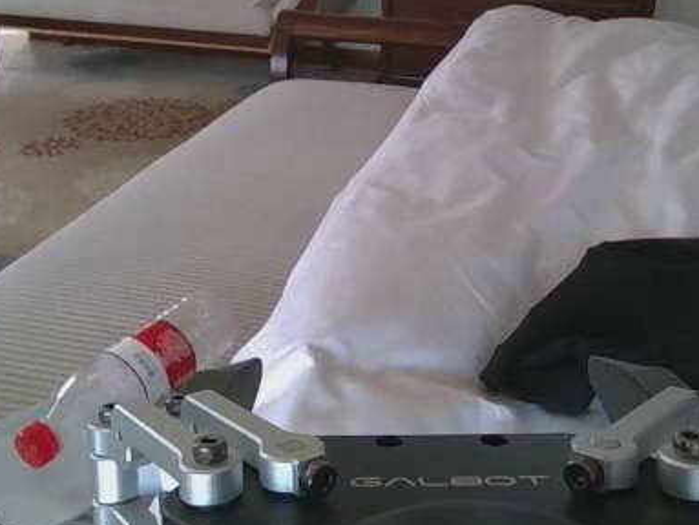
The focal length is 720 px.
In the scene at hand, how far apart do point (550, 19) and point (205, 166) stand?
79.7 centimetres

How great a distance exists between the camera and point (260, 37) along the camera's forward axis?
9.829 ft

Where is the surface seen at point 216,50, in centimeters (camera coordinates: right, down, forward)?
(-57.7, -92.6, 310.3)

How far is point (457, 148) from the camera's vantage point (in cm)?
68.9

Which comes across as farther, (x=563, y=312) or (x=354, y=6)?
(x=354, y=6)

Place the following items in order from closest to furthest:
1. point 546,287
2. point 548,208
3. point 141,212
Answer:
point 546,287 < point 548,208 < point 141,212

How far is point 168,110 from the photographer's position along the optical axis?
293.6cm

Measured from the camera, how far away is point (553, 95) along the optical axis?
95.3 centimetres

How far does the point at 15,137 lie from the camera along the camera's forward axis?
2.630 meters

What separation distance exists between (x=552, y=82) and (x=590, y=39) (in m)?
0.334

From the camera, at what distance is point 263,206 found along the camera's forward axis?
105.5 cm

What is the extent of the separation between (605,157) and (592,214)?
0.138 metres

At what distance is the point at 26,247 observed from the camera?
1.910 metres

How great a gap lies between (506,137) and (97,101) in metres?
2.650

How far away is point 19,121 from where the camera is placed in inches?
110.04

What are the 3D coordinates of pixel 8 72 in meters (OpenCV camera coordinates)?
(-1.620, -0.909, 3.438)

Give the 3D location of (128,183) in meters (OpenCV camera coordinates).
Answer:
(-0.342, -0.125, 1.131)

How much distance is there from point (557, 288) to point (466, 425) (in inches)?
5.69

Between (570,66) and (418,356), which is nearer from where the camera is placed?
(418,356)

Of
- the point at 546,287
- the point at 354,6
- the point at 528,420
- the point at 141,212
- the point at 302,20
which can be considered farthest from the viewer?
the point at 354,6

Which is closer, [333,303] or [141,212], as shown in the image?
[333,303]

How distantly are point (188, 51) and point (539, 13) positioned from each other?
2071 millimetres

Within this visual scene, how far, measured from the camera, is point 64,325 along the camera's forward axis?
78.2cm
